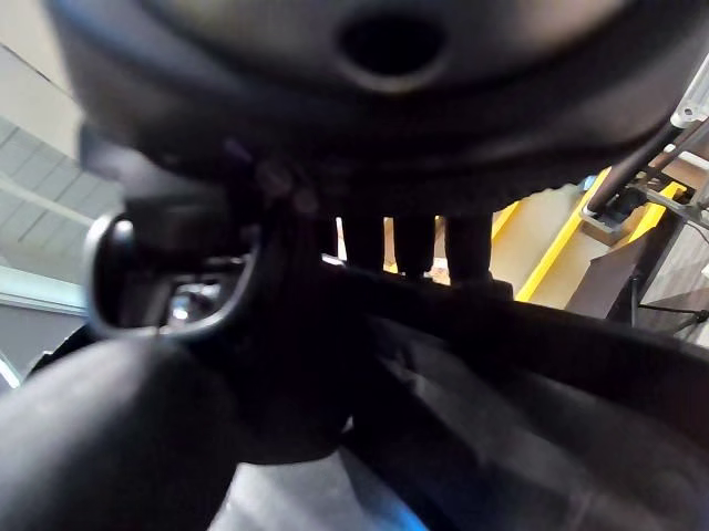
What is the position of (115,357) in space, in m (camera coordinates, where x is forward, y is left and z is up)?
(0.037, 0.027, -0.010)

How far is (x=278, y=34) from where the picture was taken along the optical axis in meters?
0.03

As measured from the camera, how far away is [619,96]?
41 mm

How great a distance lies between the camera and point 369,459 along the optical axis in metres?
0.08

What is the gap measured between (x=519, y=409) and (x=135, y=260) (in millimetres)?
109

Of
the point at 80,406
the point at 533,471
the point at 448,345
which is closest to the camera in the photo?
the point at 80,406

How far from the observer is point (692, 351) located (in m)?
0.08

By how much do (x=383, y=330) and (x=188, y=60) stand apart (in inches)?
2.01

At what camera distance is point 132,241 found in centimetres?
4.4

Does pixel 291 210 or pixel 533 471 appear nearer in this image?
pixel 291 210

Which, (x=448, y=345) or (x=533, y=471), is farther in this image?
(x=533, y=471)

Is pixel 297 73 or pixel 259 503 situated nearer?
pixel 297 73

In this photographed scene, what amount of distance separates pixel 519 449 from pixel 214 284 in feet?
0.33

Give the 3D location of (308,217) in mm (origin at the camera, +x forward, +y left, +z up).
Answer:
(50, 8, 8)

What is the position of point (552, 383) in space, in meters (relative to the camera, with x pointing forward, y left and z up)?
(0.104, -0.059, -0.035)

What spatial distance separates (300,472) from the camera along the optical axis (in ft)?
0.21

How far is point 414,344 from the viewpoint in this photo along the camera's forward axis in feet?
0.21

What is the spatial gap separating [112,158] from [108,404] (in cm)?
3.2

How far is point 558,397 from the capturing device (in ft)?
0.34

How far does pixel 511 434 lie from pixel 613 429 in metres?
0.03

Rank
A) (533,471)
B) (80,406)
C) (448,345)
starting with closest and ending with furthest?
(80,406) → (448,345) → (533,471)

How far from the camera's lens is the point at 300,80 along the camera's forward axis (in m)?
0.04

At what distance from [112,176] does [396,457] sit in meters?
0.08
